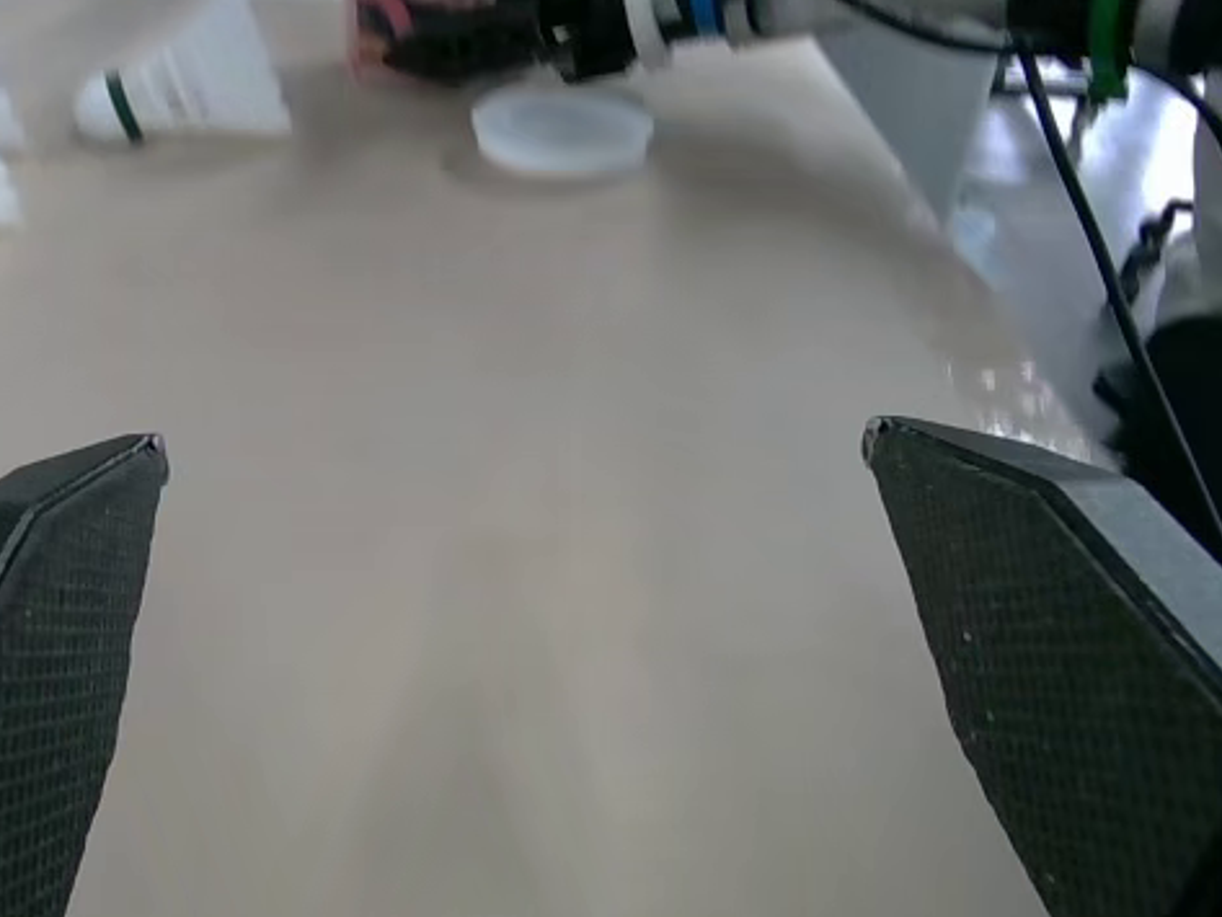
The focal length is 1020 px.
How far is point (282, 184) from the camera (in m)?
0.36
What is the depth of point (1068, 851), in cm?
7.0
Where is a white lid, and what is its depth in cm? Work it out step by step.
Pixel: (541, 133)
Endpoints: (475, 129), (648, 137)
Size in pixels = sqrt((648 - 475)**2 + (137 - 129)**2) = 173 px
Real size ~ 6.6 cm
Distance from the camera = focal length * real size / size in pixels = 1020 * 6.6 / 173 = 38.9 cm
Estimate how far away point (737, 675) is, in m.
0.17
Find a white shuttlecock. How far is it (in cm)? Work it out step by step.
Pixel: (207, 81)
Endpoints: (96, 75), (268, 63)
Size in pixels = sqrt((268 - 96)**2 + (75 - 63)**2) = 172 px
Real size ~ 6.6 cm
Distance from the camera = focal length * real size / size in pixels = 1020 * 6.6 / 172 = 39.1 cm
